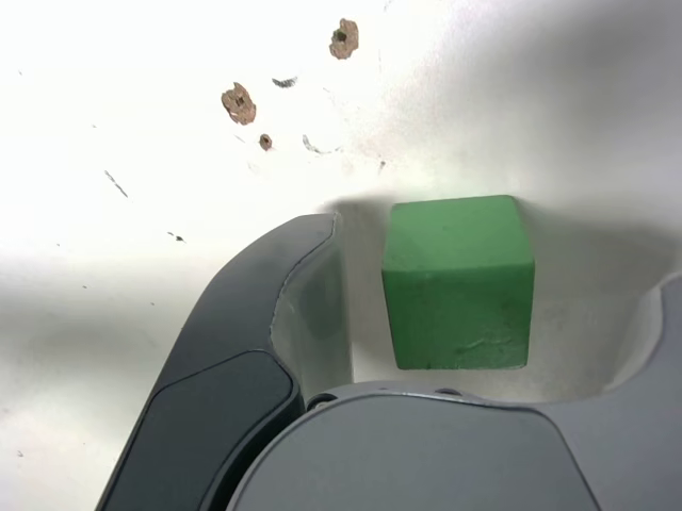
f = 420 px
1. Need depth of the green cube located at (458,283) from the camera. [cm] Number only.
11.0
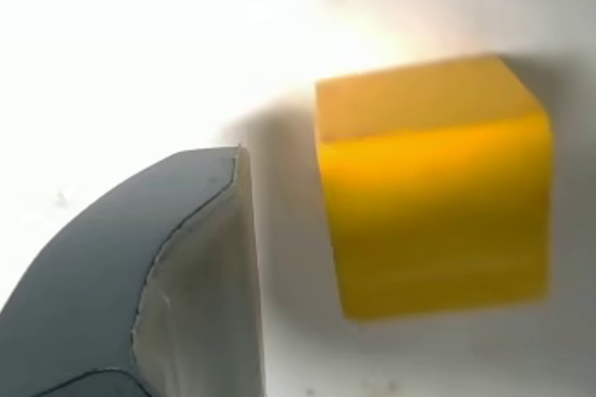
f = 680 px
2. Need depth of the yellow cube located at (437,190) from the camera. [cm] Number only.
12.3
